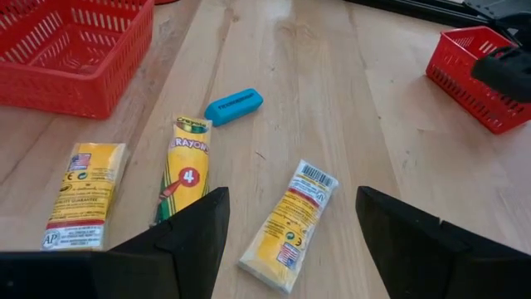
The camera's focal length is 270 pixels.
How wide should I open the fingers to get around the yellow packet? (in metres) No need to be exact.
I'd estimate 0.03 m.
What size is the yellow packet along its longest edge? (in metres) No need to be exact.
0.09 m, roughly.
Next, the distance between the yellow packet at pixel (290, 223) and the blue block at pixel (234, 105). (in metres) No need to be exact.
0.13 m
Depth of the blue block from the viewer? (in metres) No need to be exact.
Estimated at 0.26 m.
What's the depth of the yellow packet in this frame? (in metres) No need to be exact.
That's 0.19 m.
